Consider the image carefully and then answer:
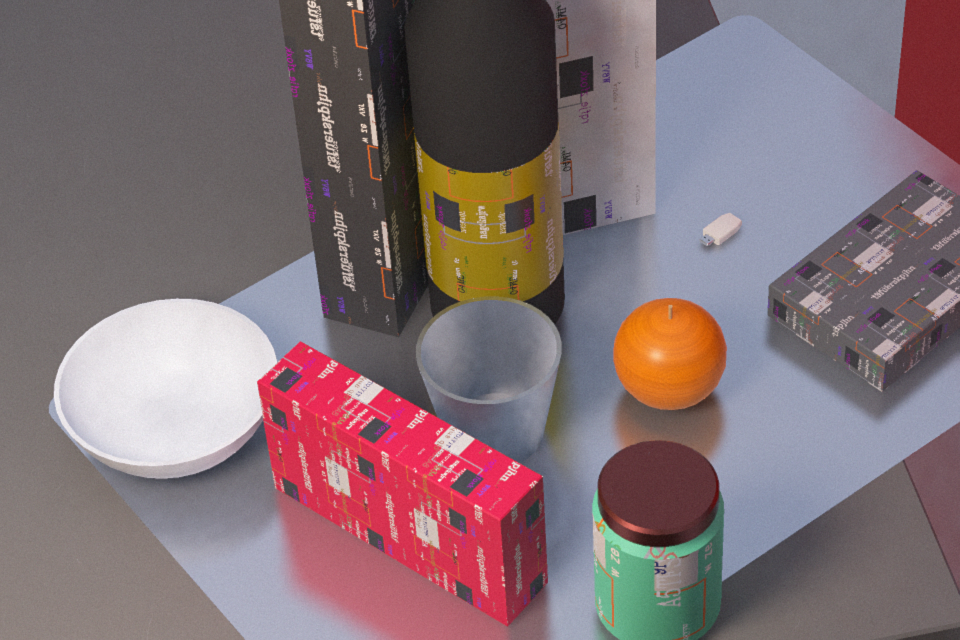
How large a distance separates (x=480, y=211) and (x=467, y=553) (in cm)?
21.6

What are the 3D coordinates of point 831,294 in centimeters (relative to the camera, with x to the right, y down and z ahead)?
(22.2, -1.6, 155.6)

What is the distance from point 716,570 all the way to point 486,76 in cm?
30.9

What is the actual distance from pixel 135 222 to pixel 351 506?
32.1 centimetres

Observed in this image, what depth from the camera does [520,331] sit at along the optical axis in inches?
59.55

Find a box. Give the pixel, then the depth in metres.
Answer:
(406,482), 1.397 metres

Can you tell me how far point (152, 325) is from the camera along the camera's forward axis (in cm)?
156.1

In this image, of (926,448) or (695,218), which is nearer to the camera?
(695,218)

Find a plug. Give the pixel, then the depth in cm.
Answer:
[720,229], 163.4 cm

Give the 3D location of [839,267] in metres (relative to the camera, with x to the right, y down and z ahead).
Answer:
(0.229, -0.033, 1.572)

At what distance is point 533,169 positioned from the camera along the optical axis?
1477mm

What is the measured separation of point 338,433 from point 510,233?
7.08 inches

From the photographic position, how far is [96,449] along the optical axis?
147.5 cm

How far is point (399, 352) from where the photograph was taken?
158.1cm

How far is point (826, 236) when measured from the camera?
5.359 ft

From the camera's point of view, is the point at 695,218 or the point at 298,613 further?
the point at 695,218

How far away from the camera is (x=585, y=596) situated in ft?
4.73

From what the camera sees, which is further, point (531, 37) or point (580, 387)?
point (580, 387)

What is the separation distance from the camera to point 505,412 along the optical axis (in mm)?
1457
